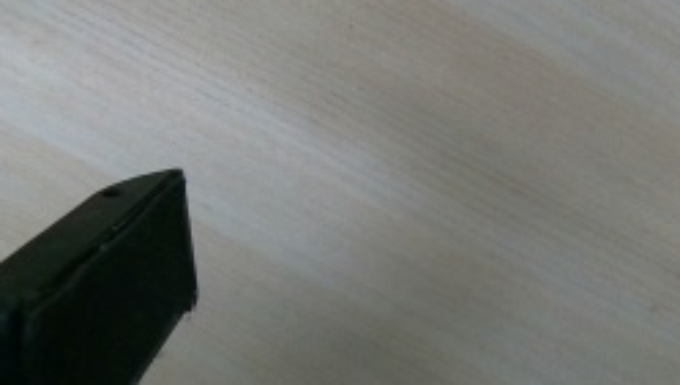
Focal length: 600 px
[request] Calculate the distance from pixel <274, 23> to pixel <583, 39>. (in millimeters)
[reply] The distance is about 77 mm.
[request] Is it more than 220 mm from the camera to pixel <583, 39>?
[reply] no
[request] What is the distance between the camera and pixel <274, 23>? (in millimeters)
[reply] Pixel <274, 23> sits about 149 mm away.
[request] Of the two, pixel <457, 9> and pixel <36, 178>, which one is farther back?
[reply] My answer is pixel <36, 178>.
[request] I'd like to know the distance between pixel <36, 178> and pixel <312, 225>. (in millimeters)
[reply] ~75 mm
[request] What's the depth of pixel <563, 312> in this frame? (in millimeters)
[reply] Roughly 155 mm.
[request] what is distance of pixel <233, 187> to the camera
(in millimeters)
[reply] Looks like 162 mm.
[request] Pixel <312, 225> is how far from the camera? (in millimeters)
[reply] It's roughly 161 mm from the lens.
